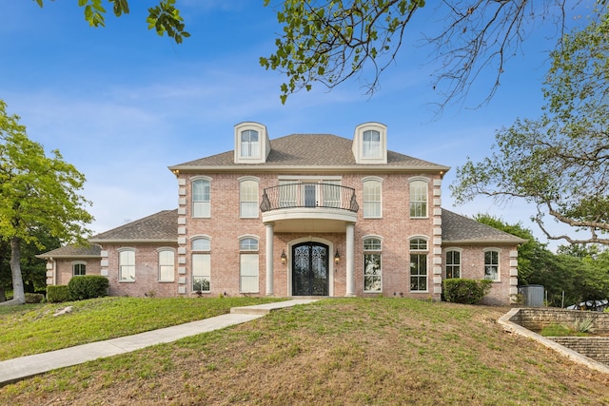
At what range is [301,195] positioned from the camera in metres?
17.8

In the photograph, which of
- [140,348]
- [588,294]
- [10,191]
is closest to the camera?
[140,348]

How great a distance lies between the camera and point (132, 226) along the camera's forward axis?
19.4 meters

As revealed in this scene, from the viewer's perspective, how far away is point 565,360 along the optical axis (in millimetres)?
9094

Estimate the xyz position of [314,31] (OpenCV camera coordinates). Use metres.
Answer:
(0.11, -1.91, 4.38)

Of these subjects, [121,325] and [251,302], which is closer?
[121,325]

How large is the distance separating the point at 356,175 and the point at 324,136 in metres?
4.76

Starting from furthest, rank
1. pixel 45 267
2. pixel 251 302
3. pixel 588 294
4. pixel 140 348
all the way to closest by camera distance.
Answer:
pixel 588 294
pixel 45 267
pixel 251 302
pixel 140 348

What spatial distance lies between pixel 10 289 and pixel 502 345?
40214 millimetres

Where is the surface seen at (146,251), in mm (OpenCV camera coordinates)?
(-7426, 2274, 18469)

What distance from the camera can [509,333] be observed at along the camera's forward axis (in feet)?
35.8

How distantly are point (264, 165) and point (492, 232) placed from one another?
11.4 m

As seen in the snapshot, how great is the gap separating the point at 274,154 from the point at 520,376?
46.8 ft

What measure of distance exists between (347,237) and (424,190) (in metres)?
4.48

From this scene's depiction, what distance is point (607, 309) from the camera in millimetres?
19906

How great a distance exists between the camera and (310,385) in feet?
19.4

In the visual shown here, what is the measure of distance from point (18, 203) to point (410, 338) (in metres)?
21.6

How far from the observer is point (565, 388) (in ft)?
23.6

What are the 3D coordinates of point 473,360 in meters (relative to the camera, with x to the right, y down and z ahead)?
(3.27, 3.06, 7.64)

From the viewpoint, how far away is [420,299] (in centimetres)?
1675

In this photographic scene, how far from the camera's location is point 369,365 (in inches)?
264

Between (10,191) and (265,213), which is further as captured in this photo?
(10,191)
